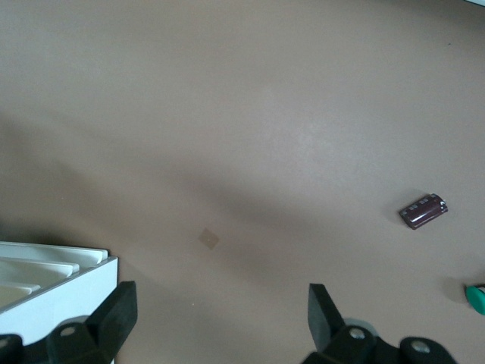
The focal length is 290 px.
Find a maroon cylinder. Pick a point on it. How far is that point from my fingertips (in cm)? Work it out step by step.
Where the fingertips would meet: at (225, 290), depth ≈ 16.4 cm
Maroon cylinder: at (423, 211), depth ≈ 39.6 cm
Forward = object depth - fingertip depth = 39.6 - 16.4 = 23.2 cm
Right of the fingertips ≈ 25.5 cm
Down from the fingertips ≈ -2.2 cm
Total distance = √(forward² + right² + down²) = √(23.2² + 25.5² + (-2.2)²) = 34.5 cm
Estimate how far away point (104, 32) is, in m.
0.483
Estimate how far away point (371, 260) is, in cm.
43.5
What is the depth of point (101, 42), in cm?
48.5
